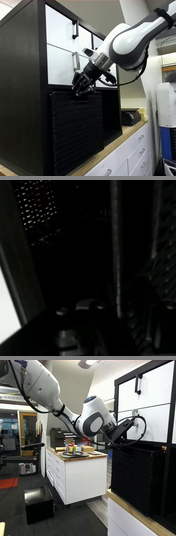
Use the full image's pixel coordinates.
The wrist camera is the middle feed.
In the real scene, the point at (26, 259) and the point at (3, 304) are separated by 2.8cm, point to point.
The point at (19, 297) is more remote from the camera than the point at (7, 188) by 2.2cm.
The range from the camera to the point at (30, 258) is 15.1cm.
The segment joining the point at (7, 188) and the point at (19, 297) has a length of 5.9cm.
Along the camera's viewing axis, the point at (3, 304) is 14.9cm out.
